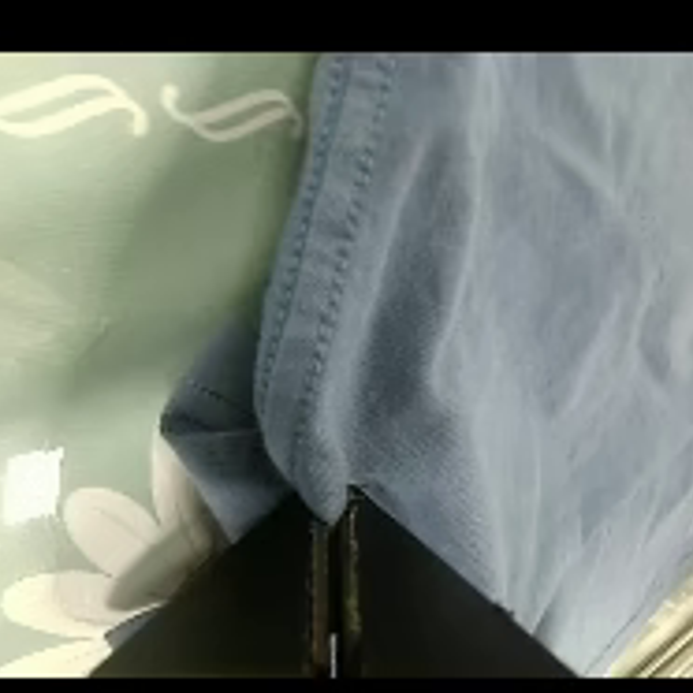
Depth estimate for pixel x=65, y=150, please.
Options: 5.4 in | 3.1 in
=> 5.4 in
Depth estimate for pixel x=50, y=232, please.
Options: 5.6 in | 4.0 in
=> 5.6 in
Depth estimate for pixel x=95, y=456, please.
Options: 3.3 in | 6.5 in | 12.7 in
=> 6.5 in
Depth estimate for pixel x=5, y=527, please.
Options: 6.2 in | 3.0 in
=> 6.2 in
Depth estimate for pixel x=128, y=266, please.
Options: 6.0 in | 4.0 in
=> 6.0 in
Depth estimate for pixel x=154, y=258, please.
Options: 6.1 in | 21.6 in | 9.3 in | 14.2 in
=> 6.1 in
